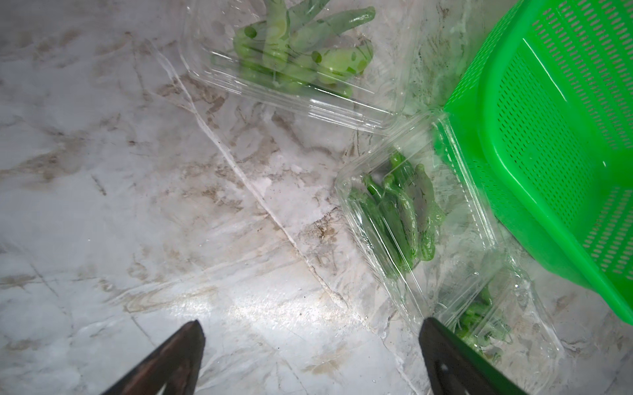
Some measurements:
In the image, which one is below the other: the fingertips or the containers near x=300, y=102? the fingertips
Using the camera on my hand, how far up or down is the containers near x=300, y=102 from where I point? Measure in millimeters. up by 72
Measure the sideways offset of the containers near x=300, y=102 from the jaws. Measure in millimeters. left by 12
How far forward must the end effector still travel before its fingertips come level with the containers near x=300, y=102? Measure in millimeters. 182
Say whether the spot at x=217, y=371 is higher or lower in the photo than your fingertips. lower
